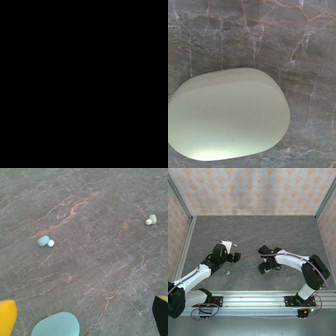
**Question:** offset fingertips→the pale mint oval plastic case at pixel (225, 115), gripper frame, all three axes
**Answer:** 0.006 metres to the left; 0.010 metres up; 0.002 metres forward.

